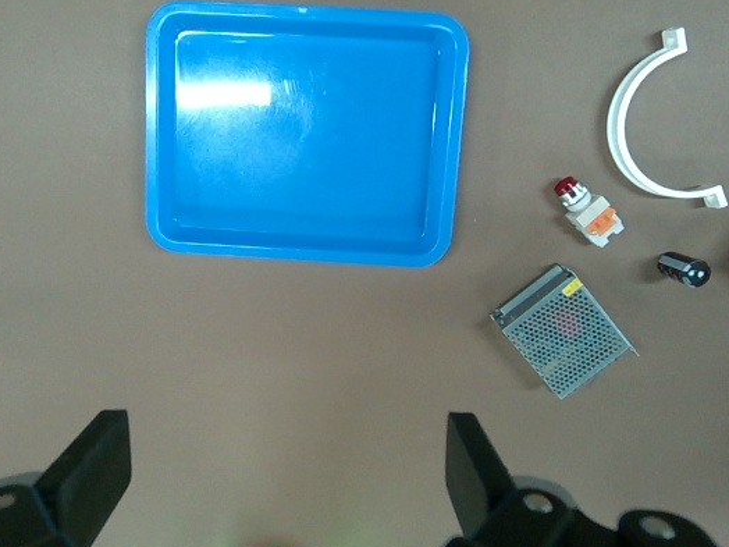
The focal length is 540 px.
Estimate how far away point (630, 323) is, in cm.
62.8
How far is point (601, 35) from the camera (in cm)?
57.2
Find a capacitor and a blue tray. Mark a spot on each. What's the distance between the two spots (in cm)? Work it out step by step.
Capacitor: pixel (689, 270), depth ≈ 56.6 cm
Blue tray: pixel (306, 124), depth ≈ 59.6 cm
Difference across the image ≈ 43.6 cm
Depth difference = 59.6 − 56.6 = 3.0 cm
Total distance = √(difference across the image² + depth difference²) = √(43.6² + 3.0²) = 43.7 cm
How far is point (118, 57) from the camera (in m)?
0.590
